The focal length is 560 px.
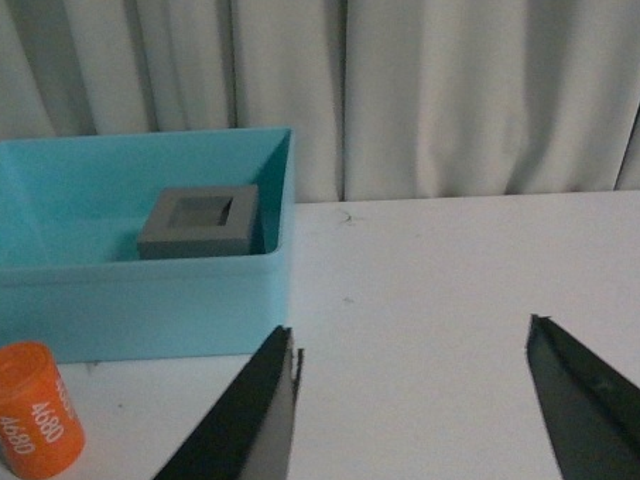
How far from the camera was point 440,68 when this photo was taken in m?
0.552

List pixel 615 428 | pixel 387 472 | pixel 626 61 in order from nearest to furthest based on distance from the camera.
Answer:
pixel 615 428 → pixel 387 472 → pixel 626 61

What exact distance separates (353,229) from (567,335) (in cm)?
51.3

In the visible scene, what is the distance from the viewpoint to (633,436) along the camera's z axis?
69 millimetres

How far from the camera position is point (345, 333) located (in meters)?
0.474

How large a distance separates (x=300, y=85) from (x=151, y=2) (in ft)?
0.524

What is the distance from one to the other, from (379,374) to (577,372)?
36.2 centimetres

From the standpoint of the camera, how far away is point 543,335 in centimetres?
9.2

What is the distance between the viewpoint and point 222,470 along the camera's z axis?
0.068 m

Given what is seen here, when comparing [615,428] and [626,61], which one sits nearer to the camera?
[615,428]

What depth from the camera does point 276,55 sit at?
1.800 feet

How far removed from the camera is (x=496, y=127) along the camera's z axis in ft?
1.970

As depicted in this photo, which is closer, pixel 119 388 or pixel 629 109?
pixel 119 388

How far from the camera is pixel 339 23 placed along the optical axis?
0.538 meters

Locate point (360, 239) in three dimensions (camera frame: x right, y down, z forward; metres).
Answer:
(0.043, -0.001, 0.587)

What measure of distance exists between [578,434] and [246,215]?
41.2 cm

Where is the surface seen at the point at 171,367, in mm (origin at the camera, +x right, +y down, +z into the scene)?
(-116, 100, 452)

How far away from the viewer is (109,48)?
1.790 feet

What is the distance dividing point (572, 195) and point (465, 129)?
15.5 centimetres

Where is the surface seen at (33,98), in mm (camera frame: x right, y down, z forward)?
(-299, -149, 587)

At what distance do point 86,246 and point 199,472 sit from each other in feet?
1.912

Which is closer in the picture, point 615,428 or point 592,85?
point 615,428

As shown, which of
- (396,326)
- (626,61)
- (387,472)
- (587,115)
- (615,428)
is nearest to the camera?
(615,428)
